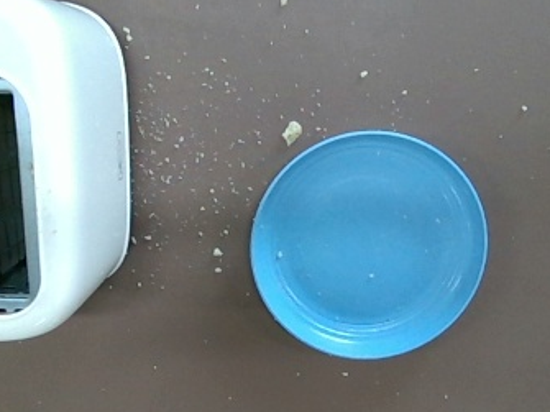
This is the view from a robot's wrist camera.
1. Need depth of the spot at (412,340) from the camera.
55 cm
2. Guess how far the spot at (12,69) is from the lens.
37 cm
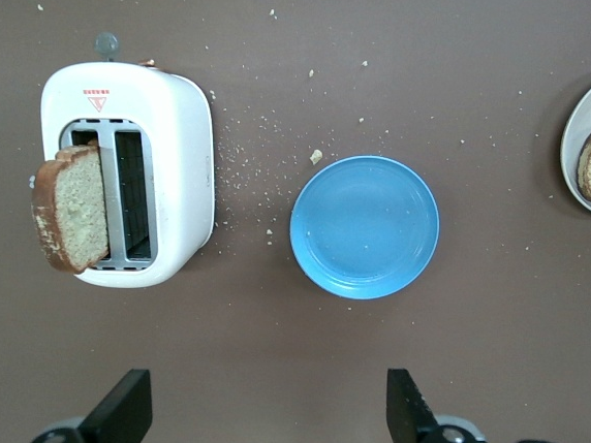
3. Need depth of the spot at (361,335) from the camera.
59 cm
4. Guess how far the spot at (198,66) is from the lens.
51 cm
